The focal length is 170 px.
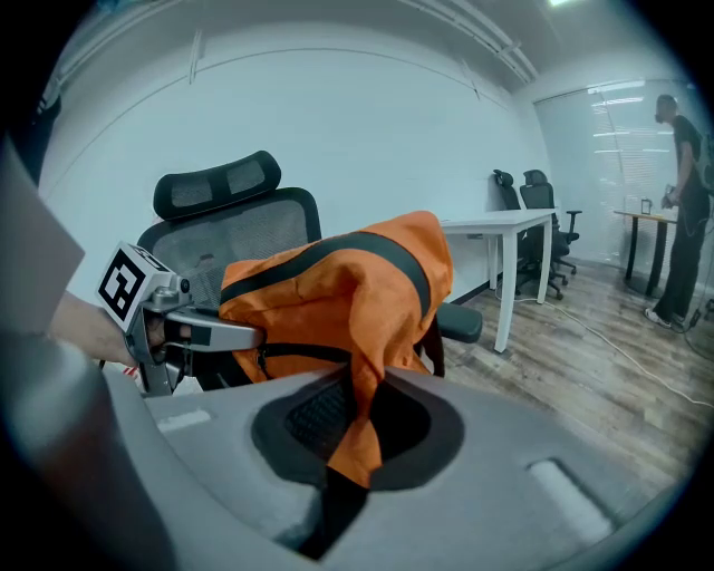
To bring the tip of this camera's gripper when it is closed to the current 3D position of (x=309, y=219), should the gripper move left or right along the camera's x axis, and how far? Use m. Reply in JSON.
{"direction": "left", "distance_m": 0.155}

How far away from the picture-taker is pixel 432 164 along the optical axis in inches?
40.67

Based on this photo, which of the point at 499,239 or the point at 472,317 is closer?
the point at 472,317

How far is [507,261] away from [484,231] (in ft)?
0.600

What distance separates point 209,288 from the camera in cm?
38.5

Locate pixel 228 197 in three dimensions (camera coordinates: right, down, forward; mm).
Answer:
(-381, -237, 390)

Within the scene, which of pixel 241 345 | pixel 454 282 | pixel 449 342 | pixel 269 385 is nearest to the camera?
pixel 269 385

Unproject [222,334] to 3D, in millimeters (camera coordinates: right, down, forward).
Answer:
(-134, 54, 135)

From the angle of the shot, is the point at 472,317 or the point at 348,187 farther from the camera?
the point at 348,187

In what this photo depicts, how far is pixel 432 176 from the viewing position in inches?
41.48

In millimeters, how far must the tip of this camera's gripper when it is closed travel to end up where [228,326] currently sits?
126

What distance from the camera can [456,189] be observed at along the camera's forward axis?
115.1 centimetres

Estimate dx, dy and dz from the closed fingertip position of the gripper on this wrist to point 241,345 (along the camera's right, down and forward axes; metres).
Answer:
(-0.112, 0.014, 0.037)

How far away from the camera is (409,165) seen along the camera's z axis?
38.58 inches

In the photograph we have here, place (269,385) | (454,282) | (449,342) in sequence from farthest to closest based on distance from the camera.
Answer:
(454,282), (449,342), (269,385)

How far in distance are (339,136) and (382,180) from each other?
361 mm

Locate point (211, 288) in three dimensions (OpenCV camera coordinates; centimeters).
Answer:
(-42.0, 2.6, 38.8)

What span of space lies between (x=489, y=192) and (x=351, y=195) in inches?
55.69

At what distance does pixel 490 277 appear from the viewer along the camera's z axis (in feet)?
4.977

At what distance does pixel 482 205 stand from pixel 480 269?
1.995 ft

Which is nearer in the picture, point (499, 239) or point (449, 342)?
point (449, 342)

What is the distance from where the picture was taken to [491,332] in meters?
1.005

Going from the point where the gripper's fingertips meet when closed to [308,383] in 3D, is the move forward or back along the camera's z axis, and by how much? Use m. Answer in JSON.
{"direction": "back", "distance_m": 0.031}

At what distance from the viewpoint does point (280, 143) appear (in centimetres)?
70.5

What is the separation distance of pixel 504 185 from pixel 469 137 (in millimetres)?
593

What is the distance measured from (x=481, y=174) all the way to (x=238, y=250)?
75.34 inches

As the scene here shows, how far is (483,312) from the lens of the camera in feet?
4.060
